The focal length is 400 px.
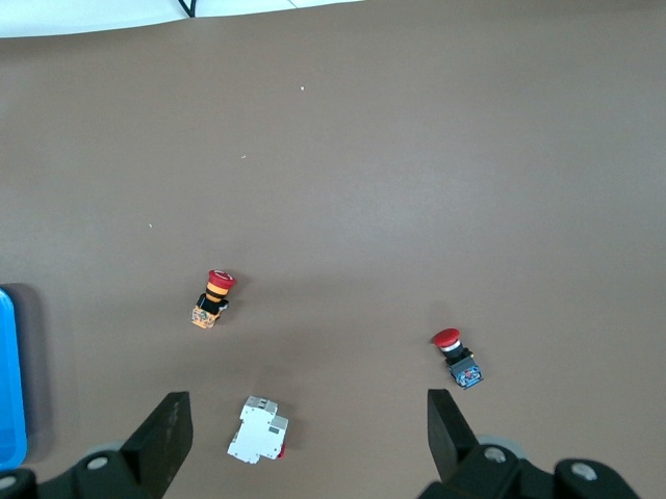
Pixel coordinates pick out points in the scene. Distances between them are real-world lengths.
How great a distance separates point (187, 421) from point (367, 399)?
0.471 meters

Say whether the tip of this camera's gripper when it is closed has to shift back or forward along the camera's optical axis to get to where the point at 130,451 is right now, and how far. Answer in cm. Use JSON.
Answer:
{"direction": "back", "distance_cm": 5.0}

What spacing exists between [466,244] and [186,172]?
41.4 centimetres

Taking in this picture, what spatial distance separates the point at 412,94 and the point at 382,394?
43.3cm

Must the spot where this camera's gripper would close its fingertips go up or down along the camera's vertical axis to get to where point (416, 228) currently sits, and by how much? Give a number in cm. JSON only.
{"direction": "up", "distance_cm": 9.2}

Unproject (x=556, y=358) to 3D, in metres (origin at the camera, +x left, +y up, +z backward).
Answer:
(-0.318, -0.155, -0.576)

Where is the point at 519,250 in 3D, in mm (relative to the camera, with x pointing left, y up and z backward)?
(-263, 1, -572)

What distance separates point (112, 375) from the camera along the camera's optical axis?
23.02 inches

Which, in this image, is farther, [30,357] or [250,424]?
[30,357]

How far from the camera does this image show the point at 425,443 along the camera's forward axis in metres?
0.581

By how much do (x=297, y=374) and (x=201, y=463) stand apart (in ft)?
0.638

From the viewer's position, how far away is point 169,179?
1.891 ft

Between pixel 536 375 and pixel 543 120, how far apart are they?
367 mm

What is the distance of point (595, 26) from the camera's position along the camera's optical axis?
563 mm

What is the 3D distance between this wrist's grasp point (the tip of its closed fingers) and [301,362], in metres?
0.431

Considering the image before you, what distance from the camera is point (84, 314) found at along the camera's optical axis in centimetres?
58.3

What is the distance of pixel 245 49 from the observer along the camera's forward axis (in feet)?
1.874

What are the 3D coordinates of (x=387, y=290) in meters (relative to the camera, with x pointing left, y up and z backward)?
(-0.075, -0.057, -0.577)

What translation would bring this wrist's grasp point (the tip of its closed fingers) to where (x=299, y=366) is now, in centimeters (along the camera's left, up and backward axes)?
(4.1, -10.7, -41.7)

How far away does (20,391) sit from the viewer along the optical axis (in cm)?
55.6

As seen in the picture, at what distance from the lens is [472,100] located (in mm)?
568

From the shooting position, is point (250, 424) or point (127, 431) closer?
point (250, 424)

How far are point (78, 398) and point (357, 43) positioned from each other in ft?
2.153

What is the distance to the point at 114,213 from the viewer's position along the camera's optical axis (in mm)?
579
